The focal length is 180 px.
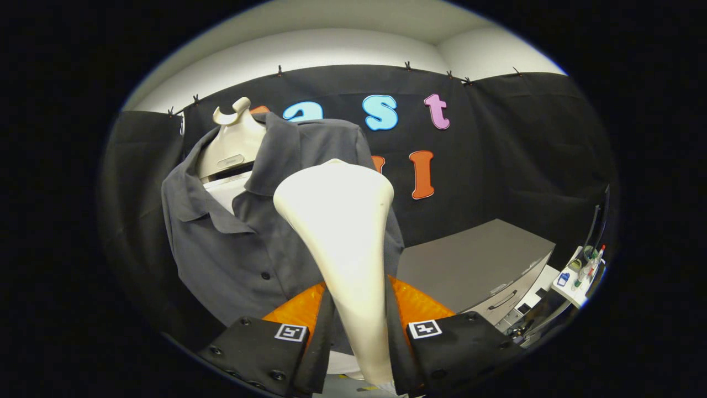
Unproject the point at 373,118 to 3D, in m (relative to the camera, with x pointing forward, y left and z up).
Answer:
(0.886, -0.086, 0.560)

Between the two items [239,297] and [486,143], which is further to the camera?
[486,143]

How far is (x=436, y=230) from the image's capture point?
3.924 ft

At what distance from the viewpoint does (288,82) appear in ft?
2.364

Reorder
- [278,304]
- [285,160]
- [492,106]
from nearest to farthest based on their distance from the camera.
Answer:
[285,160] < [278,304] < [492,106]

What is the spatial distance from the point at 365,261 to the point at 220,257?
281 mm

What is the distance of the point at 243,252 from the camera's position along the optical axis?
245 mm

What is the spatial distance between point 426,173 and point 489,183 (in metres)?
0.618

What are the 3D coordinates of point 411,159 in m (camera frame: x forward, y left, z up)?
(1.011, -0.319, 0.321)

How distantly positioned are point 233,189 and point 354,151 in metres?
0.200

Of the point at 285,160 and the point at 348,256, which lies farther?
the point at 285,160

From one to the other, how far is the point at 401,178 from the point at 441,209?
1.344 feet

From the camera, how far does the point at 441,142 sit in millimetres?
1035

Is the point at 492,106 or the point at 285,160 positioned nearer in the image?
the point at 285,160

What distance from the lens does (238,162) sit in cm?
22.2

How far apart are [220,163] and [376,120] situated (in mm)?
886

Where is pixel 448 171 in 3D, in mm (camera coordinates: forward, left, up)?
(1103, -612, 272)

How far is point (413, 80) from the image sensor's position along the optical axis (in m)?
0.874

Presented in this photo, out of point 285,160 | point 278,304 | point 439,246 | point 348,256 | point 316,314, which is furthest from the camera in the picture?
point 439,246

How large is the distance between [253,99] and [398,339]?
1.152 meters

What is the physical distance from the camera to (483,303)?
27.8 centimetres

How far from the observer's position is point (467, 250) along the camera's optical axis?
0.481 meters

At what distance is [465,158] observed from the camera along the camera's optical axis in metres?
1.114
